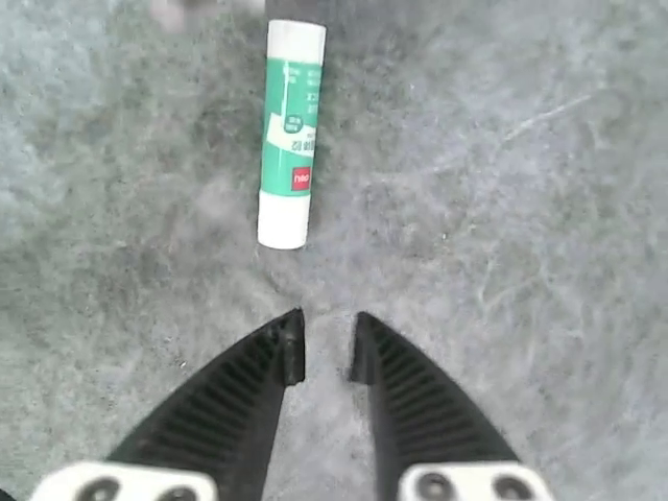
the point at <176, 220> z distance from camera	20.4 cm
real distance the point at <267, 366> to the point at <7, 349>	17.3 cm
the point at <180, 405> depth value	9.4 cm
the point at <14, 29> camera distance	18.0 cm
